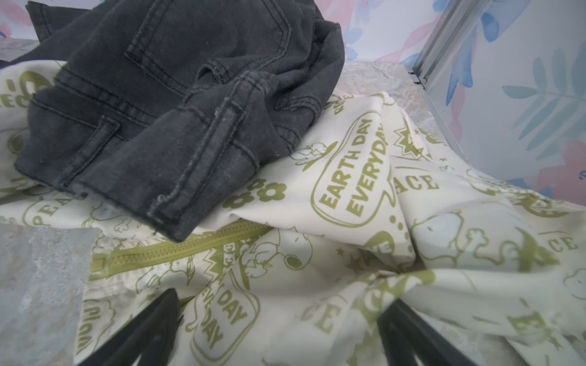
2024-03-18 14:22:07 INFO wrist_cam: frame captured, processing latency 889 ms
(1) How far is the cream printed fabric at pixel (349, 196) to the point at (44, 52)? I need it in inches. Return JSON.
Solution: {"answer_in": 13.8}
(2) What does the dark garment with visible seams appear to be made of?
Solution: It appears to be made of denim or a similar woven fabric.
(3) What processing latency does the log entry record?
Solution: The log entry records a processing latency of 889 ms.
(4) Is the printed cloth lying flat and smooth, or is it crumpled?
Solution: Crumpled
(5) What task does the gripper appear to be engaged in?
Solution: Handling or sorting fabric items
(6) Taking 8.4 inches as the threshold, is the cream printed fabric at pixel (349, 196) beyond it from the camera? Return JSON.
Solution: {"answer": false}
